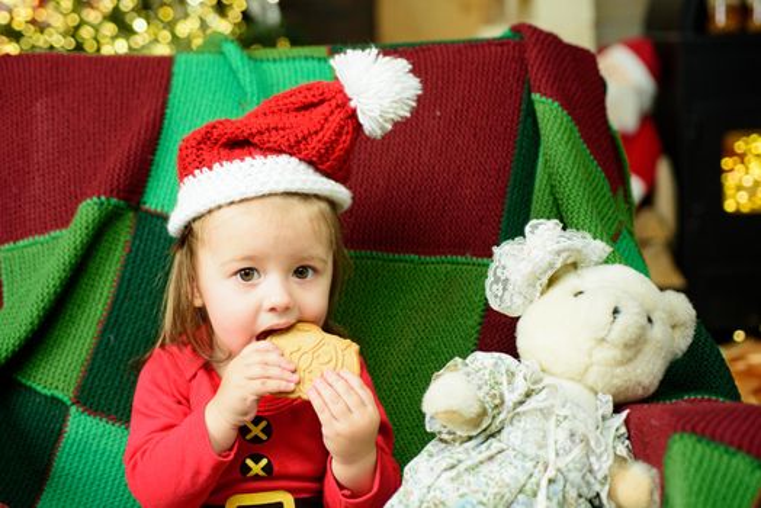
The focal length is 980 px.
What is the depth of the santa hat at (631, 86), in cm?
268.6
